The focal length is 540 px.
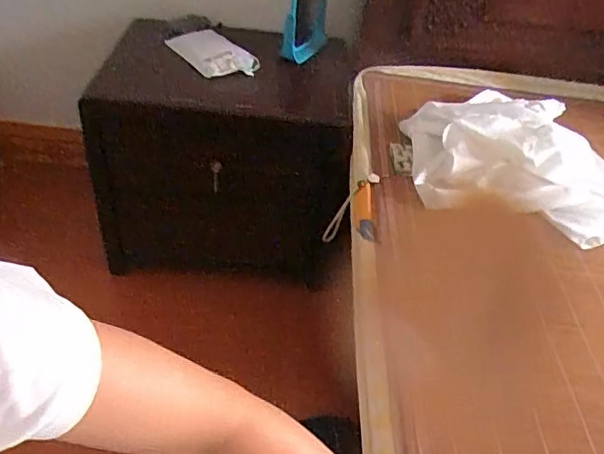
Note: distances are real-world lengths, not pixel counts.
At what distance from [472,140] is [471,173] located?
0.06 meters

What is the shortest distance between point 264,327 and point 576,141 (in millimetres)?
717

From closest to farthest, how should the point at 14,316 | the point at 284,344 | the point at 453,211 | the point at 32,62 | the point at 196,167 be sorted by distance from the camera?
the point at 14,316
the point at 453,211
the point at 196,167
the point at 284,344
the point at 32,62

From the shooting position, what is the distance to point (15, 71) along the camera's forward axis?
1.34 metres

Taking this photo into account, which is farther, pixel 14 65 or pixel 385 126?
pixel 14 65

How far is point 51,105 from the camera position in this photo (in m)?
1.35

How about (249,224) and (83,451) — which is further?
(249,224)

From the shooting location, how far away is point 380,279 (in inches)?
29.50

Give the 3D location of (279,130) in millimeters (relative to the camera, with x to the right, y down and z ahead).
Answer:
(-40, -173, 971)

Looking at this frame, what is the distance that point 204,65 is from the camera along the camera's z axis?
1067 mm

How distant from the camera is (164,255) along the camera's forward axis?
1.22 m

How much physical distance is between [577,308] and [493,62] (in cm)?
74.2

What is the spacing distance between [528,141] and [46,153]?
3.858 feet

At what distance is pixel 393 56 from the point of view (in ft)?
4.45

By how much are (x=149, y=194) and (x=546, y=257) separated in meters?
0.76

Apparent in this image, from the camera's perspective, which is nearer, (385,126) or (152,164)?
(385,126)

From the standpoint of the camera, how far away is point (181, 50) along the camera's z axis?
1092mm

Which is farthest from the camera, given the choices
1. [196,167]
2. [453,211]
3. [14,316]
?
[196,167]

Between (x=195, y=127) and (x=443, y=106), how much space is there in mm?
465

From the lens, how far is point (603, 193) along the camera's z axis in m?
0.87

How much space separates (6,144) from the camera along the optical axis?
140.7 centimetres

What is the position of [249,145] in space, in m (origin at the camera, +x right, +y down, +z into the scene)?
(-0.098, -0.151, 0.996)

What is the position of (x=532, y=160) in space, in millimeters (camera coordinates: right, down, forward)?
(371, -107, 866)
